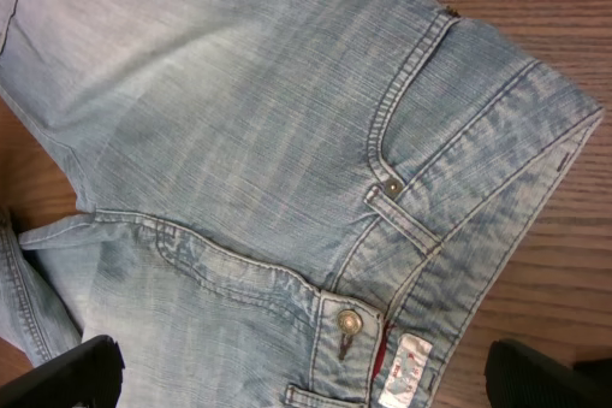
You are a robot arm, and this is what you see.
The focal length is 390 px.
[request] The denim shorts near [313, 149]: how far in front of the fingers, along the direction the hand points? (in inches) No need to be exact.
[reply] ~8 inches
